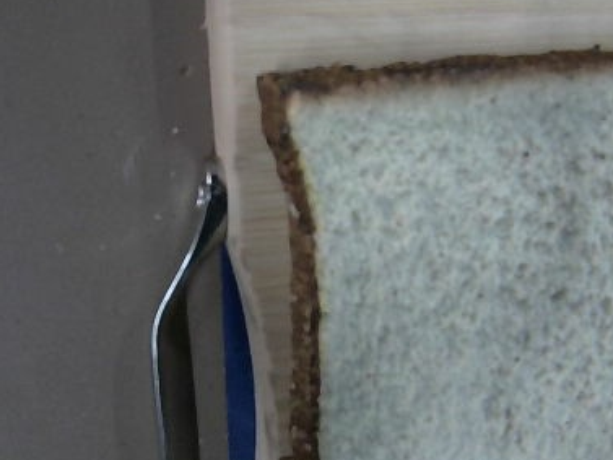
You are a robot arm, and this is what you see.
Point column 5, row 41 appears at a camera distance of 5.8 inches.
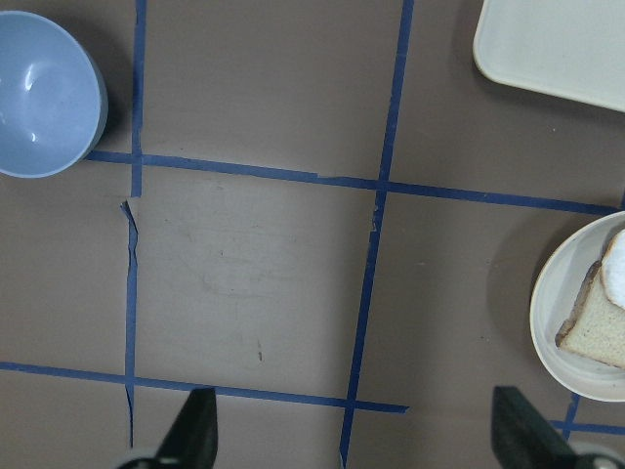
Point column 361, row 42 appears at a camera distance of 16.4 inches.
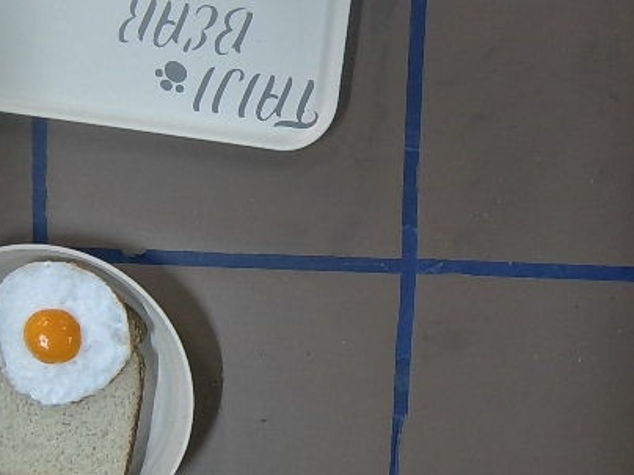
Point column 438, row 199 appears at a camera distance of 18.8 inches.
